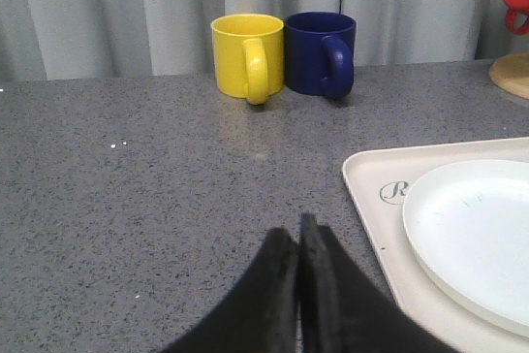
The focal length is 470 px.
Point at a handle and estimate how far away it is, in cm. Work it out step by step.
Position in the image: (256, 88)
Edges: (255, 39), (257, 104)
Apparent size = √((257 − 255)² + (104 − 39)²) = 65 px
Real size ≈ 7.3 cm
Depth = focal length × real size ÷ apparent size = 470 × 7.3 ÷ 65 = 52.8 cm
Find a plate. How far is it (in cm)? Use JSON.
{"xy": [506, 234], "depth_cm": 37.2}
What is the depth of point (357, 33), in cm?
64.6
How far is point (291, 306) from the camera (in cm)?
9.2
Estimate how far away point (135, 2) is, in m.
0.61
